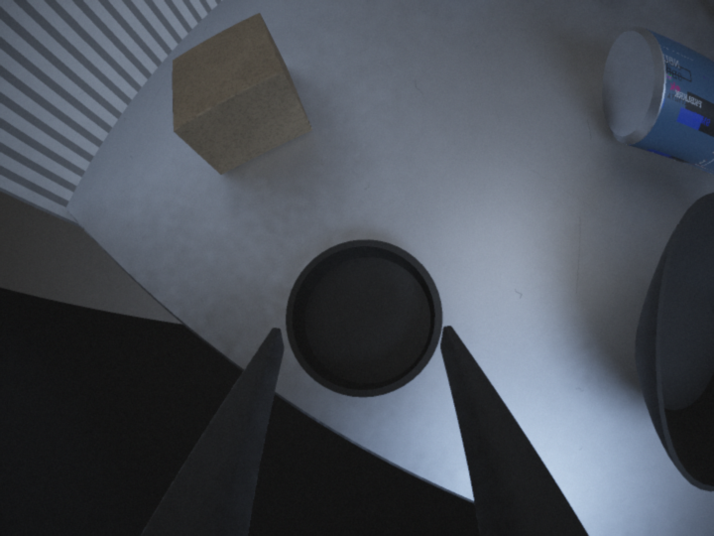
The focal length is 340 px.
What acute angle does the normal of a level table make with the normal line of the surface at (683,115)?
59°

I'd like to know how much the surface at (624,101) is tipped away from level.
90°

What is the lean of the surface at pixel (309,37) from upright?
90°

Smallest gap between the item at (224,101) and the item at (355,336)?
8.3 centimetres

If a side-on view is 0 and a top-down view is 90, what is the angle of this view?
73°

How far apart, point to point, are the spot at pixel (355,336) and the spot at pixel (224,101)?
13.6 centimetres

